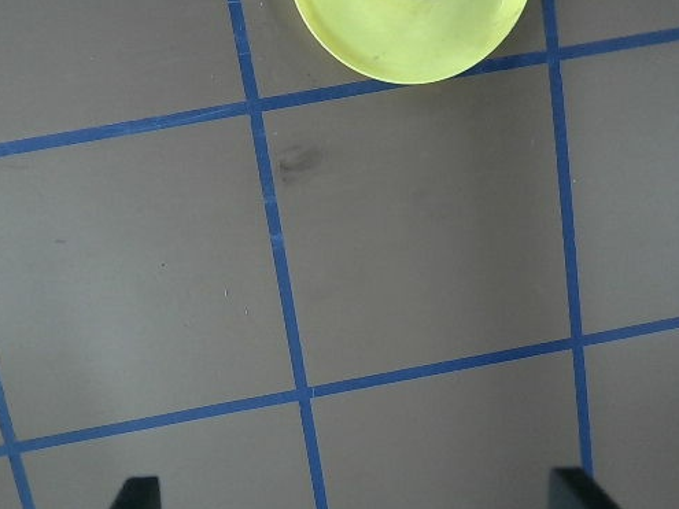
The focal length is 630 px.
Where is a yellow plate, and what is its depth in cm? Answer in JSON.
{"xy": [395, 37], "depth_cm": 48.2}
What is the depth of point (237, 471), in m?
0.544
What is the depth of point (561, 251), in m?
0.528
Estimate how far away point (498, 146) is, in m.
0.507
